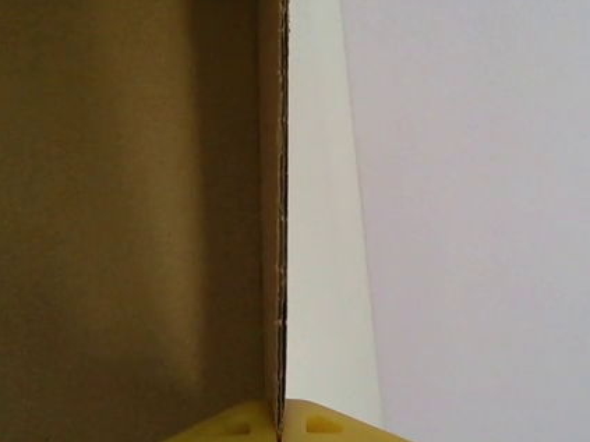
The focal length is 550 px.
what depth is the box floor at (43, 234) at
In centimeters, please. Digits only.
12.6
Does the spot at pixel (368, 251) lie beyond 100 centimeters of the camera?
Nope
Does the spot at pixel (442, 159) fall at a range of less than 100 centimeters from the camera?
Yep
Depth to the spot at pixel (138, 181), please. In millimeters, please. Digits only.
131
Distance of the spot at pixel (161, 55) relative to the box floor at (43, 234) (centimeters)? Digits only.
5.2
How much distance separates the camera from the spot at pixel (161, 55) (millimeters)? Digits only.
134
